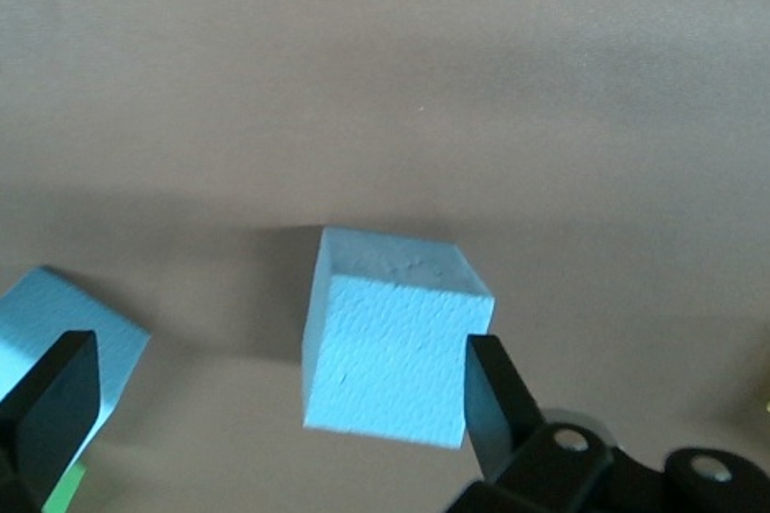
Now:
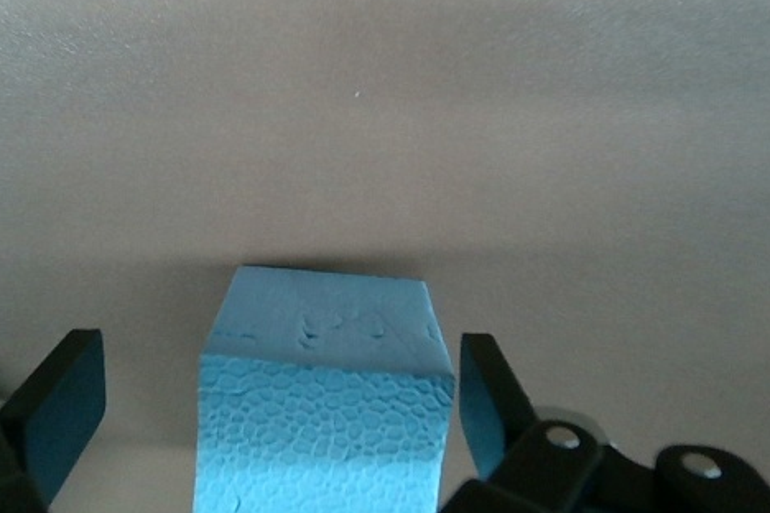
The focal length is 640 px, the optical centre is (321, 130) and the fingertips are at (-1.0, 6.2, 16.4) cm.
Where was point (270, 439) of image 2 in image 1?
[373, 332]
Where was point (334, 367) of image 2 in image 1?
[419, 287]
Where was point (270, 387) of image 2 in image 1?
[377, 297]
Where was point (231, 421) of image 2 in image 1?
[348, 319]
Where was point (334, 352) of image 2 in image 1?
[415, 280]
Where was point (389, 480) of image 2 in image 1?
[445, 364]
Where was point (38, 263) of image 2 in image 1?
[174, 215]
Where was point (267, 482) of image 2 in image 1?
[367, 361]
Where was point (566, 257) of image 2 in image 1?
[555, 234]
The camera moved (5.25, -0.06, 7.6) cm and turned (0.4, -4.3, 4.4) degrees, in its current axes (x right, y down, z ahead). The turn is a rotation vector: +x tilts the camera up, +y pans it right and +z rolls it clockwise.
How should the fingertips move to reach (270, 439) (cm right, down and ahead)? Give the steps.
Match in image 1: (373, 332)
Lens distortion: small
With the camera's turn undone = (373, 332) rotated by (-0.4, 4.3, -4.4) degrees = (438, 332)
Disparity in x = 438 − 270 = 168 px
Pixels from centre = 438 − 321 = 117 px
Depth = (focal length × move right − pixels from centre × move ahead) / disparity = (640 × 5.25 − 117 × 7.6) / 168 = (3360 − 889.2) / 168 = 2470.8 / 168 = 14.7 cm
Right of the camera = (x − centre x) × depth / focal length = (270 − 321) × 14.7 / 640 = -1.2 cm
Down from the camera = (y − centre y) × depth / focal length = (439 − 130) × 14.7 / 640 = 7.1 cm
From the fingertips = (right, down, depth) − fingertips = (-1.2, 7.1, 14.7) − (-1.0, 6.2, 16.4) = (-0.2, 0.9, -1.7) cm
If I closed now, would that point be between the fingertips? yes
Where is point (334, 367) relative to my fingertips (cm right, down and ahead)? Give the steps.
Match in image 1: (419, 287)
Lens distortion: small
With the camera's turn undone = (419, 287) rotated by (-0.4, 4.3, -4.4) degrees = (481, 284)
Disparity in x = 481 − 334 = 147 px
Pixels from centre = 481 − 321 = 160 px
Depth = (focal length × move right − pixels from centre × move ahead) / disparity = (640 × 5.25 − 160 × 7.6) / 147 = (3360 − 1216) / 147 = 2144 / 147 = 14.6 cm
Right of the camera = (x − centre x) × depth / focal length = (334 − 321) × 14.6 / 640 = 0.3 cm
Down from the camera = (y − centre y) × depth / focal length = (367 − 130) × 14.6 / 640 = 5.4 cm
From the fingertips = (right, down, depth) − fingertips = (0.3, 5.4, 14.6) − (-1.0, 6.2, 16.4) = (1.3, -0.8, -1.8) cm
If I closed now, would that point be between the fingertips? yes
